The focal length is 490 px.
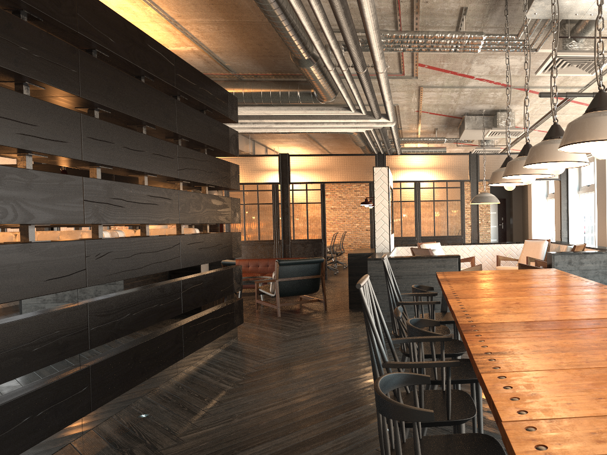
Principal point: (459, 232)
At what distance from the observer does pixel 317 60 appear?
4.67m

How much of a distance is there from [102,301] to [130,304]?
0.31 meters

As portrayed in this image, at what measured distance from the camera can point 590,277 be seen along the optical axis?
6489mm

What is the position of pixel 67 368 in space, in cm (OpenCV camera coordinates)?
(-231, 80, 291)

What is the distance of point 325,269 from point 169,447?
339 inches

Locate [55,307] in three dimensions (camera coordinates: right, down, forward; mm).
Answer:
(-2313, 428, 2822)

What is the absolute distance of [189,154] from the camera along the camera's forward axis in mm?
4430

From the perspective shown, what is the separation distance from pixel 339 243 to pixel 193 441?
11.3m

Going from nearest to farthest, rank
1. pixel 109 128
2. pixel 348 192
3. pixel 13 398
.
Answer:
pixel 13 398, pixel 109 128, pixel 348 192

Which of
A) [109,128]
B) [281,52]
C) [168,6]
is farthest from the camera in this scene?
[281,52]

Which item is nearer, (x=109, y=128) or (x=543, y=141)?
(x=543, y=141)

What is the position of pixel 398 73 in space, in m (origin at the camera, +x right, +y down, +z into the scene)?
(-0.76, -1.95, 6.05)

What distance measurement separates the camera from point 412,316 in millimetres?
6283

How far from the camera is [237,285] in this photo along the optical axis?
219 inches

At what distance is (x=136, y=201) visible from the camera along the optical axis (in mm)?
3564

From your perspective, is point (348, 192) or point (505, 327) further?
point (348, 192)

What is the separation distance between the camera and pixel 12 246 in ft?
8.08

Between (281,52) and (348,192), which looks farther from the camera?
(348,192)

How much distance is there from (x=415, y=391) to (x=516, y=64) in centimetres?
482

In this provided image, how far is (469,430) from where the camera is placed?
2975 millimetres

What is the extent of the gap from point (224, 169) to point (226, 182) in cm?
14

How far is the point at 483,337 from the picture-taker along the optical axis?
2006 millimetres

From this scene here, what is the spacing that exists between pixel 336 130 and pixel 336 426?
5457 mm
